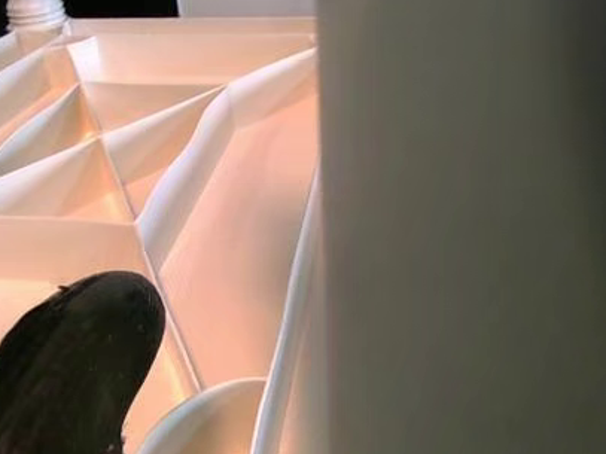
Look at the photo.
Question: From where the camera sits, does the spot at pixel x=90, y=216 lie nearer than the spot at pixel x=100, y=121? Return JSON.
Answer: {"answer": true}

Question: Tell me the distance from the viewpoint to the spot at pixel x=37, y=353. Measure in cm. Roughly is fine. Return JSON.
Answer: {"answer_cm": 7}

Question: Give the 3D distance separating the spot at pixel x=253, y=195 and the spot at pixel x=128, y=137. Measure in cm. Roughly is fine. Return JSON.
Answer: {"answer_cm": 8}

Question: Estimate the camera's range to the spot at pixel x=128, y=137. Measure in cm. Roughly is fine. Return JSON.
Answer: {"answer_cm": 33}

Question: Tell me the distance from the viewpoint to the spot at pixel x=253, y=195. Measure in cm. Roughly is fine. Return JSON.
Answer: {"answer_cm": 32}

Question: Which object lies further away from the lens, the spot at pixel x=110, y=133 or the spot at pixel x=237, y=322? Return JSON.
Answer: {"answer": "spot at pixel x=110, y=133"}

